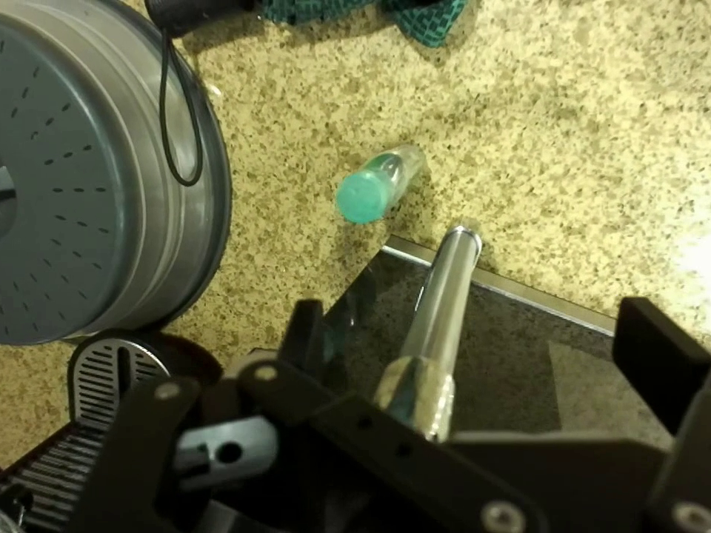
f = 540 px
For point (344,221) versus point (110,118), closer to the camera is point (110,118).
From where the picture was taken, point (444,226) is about 0.357 m away.
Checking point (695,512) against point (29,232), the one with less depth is point (695,512).
